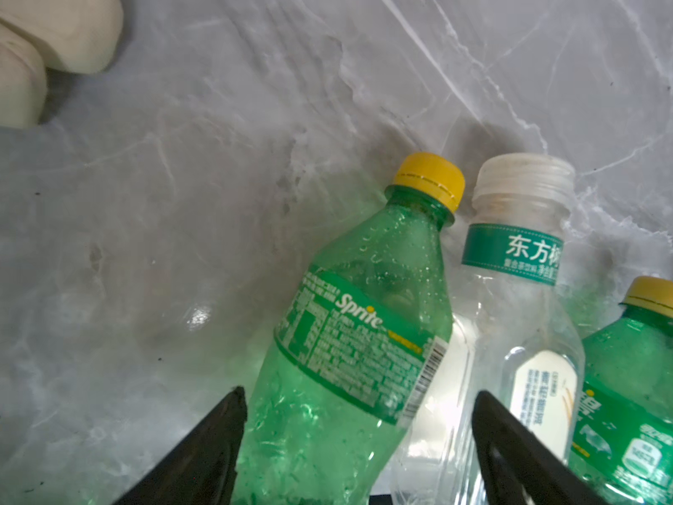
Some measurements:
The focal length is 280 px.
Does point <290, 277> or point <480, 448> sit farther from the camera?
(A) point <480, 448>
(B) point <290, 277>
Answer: (B) point <290, 277>
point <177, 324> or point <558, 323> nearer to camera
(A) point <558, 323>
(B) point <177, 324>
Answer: (A) point <558, 323>
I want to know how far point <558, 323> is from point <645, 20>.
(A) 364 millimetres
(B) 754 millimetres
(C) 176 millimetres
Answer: (C) 176 millimetres
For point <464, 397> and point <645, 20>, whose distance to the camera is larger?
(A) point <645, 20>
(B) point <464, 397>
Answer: (A) point <645, 20>
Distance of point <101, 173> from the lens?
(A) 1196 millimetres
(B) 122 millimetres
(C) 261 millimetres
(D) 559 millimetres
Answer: (B) 122 millimetres
